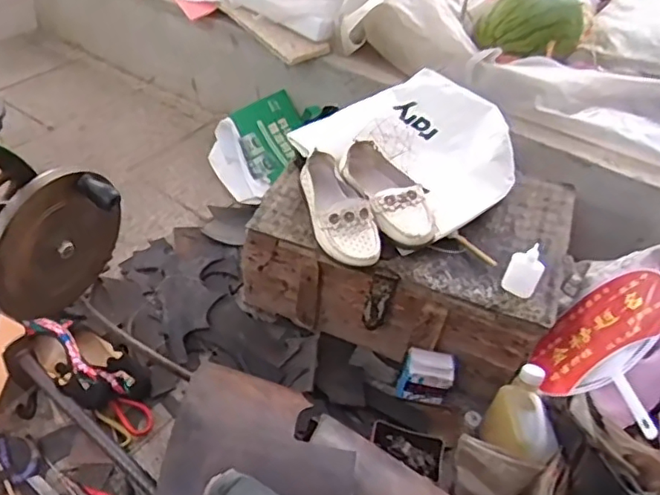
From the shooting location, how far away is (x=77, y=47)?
1.72 meters

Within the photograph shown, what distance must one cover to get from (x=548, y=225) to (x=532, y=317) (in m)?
0.17

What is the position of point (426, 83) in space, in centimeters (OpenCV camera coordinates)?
(15.1, -27.2, 104.2)

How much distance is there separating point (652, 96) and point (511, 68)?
218mm

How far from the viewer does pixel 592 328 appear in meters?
0.83

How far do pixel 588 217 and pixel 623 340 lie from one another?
0.36m

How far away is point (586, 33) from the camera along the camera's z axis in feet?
3.73

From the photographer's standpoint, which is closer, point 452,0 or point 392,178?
point 392,178

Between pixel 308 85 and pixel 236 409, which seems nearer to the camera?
pixel 236 409

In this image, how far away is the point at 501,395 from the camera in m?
0.87

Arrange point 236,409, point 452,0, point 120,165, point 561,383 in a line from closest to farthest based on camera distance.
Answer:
point 236,409 < point 561,383 < point 452,0 < point 120,165

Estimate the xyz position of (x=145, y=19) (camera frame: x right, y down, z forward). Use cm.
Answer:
(-49.4, -59.1, 151.6)

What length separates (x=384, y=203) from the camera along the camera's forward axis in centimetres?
91.4

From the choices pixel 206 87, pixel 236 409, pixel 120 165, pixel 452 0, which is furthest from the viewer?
pixel 206 87

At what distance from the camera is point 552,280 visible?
88.9 centimetres

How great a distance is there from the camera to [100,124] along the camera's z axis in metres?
1.51

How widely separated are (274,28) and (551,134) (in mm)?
614

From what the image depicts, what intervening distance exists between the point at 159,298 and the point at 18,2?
1.69 m

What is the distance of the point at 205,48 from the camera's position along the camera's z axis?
145.5cm

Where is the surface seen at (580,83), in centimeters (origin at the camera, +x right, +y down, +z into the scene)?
(39.9, -26.4, 105.4)

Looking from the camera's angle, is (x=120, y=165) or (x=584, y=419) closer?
(x=584, y=419)

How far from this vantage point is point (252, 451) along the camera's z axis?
0.69 m

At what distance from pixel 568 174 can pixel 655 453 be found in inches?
19.77
